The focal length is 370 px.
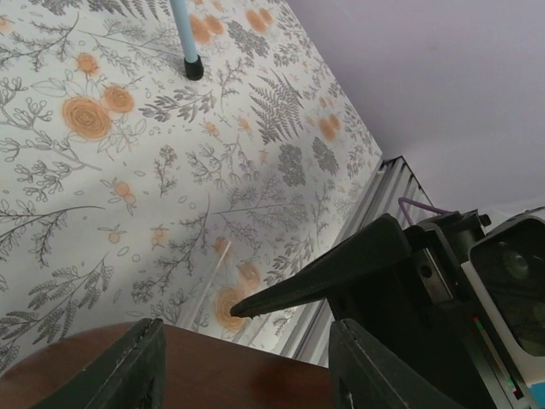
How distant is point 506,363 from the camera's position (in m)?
0.160

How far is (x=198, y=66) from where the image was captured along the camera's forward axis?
0.388 metres

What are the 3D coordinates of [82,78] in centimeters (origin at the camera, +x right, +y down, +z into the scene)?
(-16.1, -10.7, 30.1)

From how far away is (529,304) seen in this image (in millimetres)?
134

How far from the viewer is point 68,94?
286mm

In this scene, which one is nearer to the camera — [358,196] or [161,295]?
[161,295]

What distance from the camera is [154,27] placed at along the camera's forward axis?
389 millimetres

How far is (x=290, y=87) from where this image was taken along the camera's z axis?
0.561 metres

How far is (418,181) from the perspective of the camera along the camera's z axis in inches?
31.37

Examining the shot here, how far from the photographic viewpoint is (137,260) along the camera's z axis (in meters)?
0.280

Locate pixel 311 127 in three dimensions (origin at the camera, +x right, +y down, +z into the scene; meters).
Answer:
(0.056, -0.114, 0.559)

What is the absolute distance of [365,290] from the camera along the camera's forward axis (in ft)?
0.647

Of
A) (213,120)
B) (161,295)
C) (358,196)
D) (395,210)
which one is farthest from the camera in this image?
(395,210)

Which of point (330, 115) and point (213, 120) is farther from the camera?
point (330, 115)

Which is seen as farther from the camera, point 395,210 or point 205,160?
point 395,210

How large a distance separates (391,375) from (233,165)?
1.148 feet

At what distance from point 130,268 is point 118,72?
183mm

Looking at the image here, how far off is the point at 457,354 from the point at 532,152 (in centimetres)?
66.6

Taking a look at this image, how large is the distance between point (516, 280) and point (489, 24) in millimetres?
625

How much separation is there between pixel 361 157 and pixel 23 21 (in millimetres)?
516

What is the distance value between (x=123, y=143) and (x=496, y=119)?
64.4 centimetres

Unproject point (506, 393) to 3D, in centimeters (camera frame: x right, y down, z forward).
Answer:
(9.1, 7.4, 15.2)

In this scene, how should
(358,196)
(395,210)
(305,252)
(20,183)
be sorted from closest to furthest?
(20,183)
(305,252)
(358,196)
(395,210)
